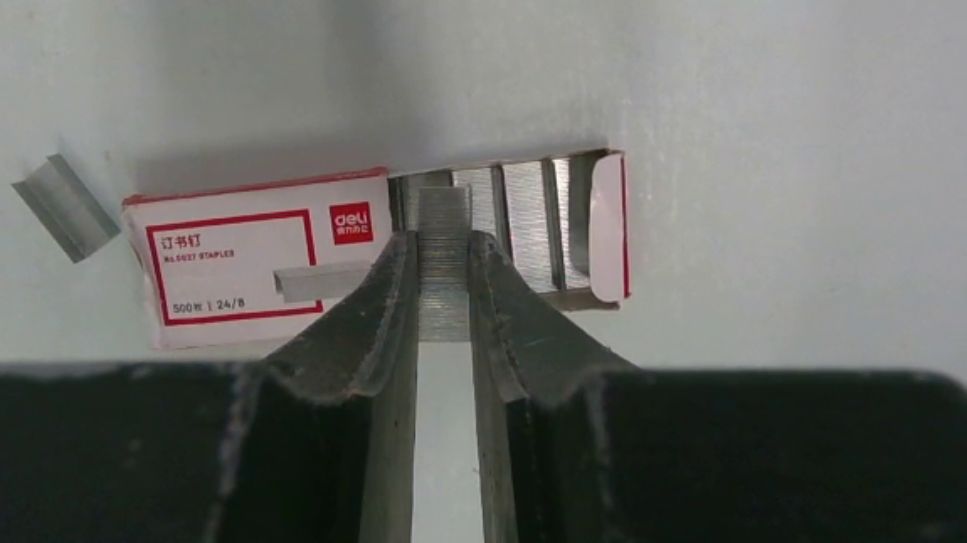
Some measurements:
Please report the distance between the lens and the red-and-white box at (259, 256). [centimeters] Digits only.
16.9
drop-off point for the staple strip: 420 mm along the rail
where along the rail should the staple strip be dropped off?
it should be dropped off at 420 mm along the rail.
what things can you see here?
a staple box, staple strips, gripper fingers
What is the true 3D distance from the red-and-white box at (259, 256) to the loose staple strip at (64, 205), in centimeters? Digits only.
5.9
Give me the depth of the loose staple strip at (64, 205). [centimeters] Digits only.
17.8
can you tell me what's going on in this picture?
a dark two-fingered gripper is holding a strip of staples over an open deli staple box on a pale surface. more staple strips are lined up inside the box, one rests on top of it, and another lies on the surface to its left.
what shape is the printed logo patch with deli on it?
it's roughly square.
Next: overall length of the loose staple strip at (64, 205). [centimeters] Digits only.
2.7
